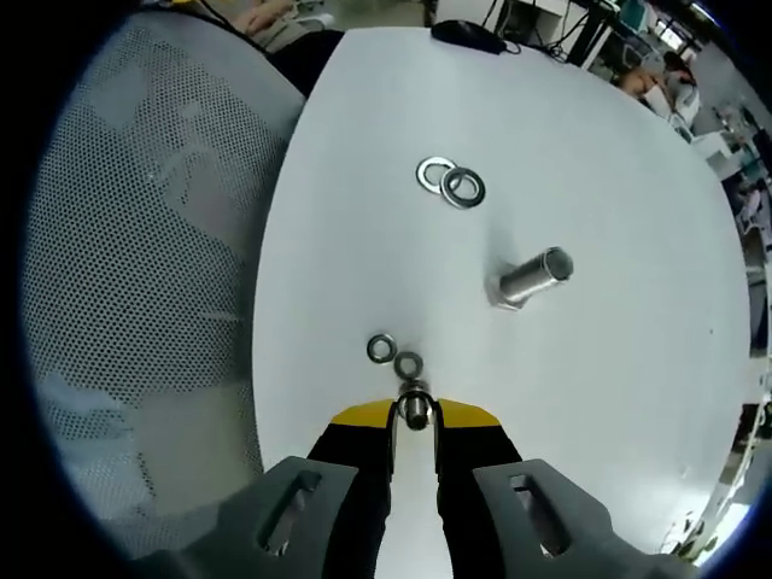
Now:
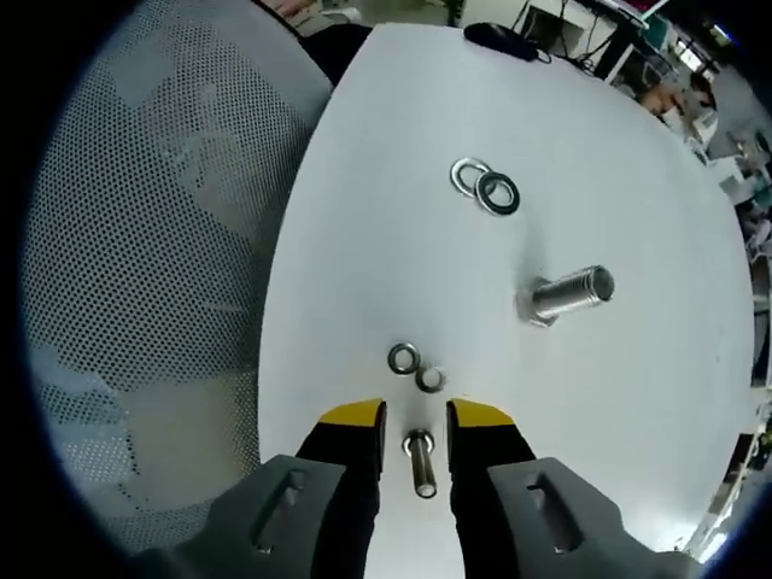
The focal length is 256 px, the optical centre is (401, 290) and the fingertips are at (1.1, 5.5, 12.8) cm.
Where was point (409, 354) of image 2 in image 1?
[386, 344]
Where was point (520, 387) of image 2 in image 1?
[494, 372]
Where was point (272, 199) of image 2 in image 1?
[254, 210]
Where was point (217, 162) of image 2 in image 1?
[200, 177]
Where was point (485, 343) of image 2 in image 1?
[457, 329]
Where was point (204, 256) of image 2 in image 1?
[194, 267]
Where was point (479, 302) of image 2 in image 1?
[448, 291]
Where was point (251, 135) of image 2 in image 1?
[230, 150]
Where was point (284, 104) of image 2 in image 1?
[258, 119]
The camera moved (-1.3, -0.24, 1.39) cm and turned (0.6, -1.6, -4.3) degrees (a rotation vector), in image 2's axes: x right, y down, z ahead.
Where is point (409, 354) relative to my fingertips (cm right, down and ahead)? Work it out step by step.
In image 1: (386, 344)
Lens distortion: small
Corrected for the turn = (386, 344) rotated by (-0.6, 1.6, 4.3) degrees = (389, 346)
Disparity in x = 389 - 409 = -20 px
Pixels from centre = 389 - 401 = -12 px
Depth = (focal length × move right - pixels from centre × move ahead) / disparity = (256 × (-1.3) - (-12) × 1.39) / (-20) = (-332.8 - (-16.68)) / (-20) = -316.12 / (-20) = 15.8 cm
Right of the camera ≈ 0.5 cm
Down from the camera ≈ 4.1 cm
From the fingertips = (right, down, depth) - fingertips = (0.5, 4.1, 15.8) - (1.1, 5.5, 12.8) = (-0.6, -1.4, 3.0) cm
Would the fingertips close on that exact spot? no
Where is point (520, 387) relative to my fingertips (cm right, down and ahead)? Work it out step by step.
In image 1: (494, 372)
Lens distortion: too large to triangulate
Estimated depth ≈ 15.3 cm
Right of the camera ≈ 8.2 cm
Down from the camera ≈ 6.7 cm
From the fingertips = (right, down, depth) - fingertips = (8.2, 6.7, 15.3) - (1.1, 5.5, 12.8) = (7.1, 1.2, 2.5) cm
Would the fingertips close on that exact spot? no
